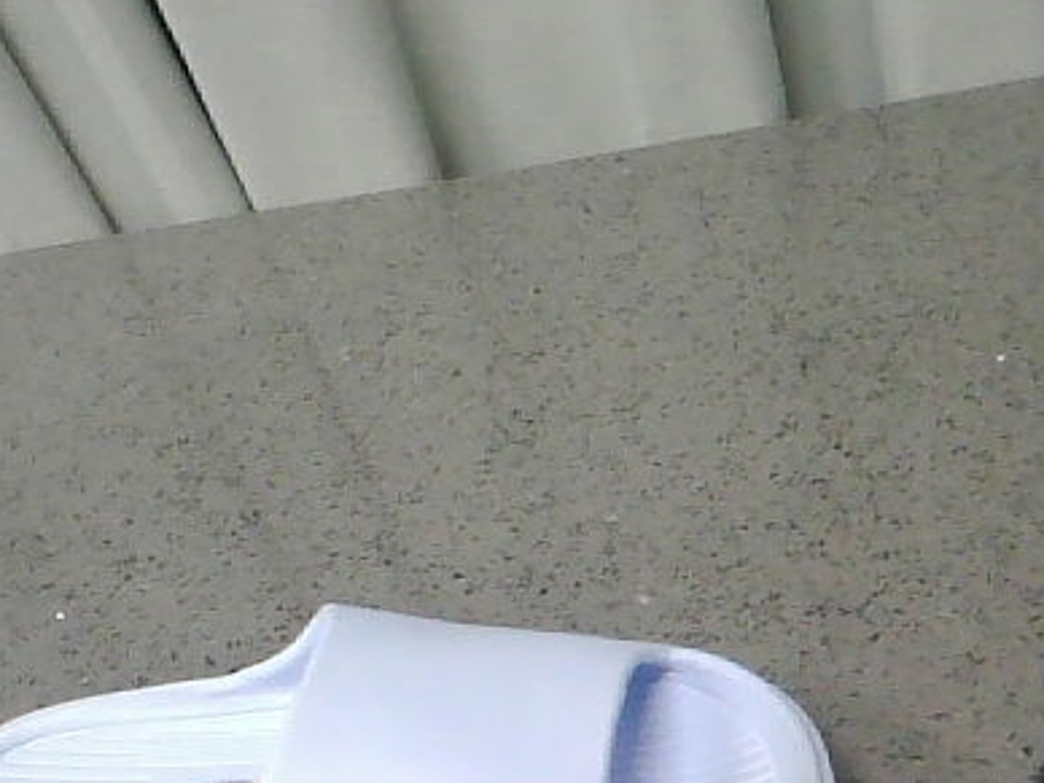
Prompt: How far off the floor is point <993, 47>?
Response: 1.8cm

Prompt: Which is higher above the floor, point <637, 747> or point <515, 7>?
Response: Point <515, 7>

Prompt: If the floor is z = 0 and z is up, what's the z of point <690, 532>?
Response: 0.0cm

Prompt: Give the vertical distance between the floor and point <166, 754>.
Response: 2.5cm

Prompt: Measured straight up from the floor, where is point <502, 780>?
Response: 4.6cm

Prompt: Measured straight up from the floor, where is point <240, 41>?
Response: 8.2cm

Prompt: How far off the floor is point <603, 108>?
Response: 1.8cm

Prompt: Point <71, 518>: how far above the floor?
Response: 0.0cm

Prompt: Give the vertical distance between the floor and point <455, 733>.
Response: 5.0cm

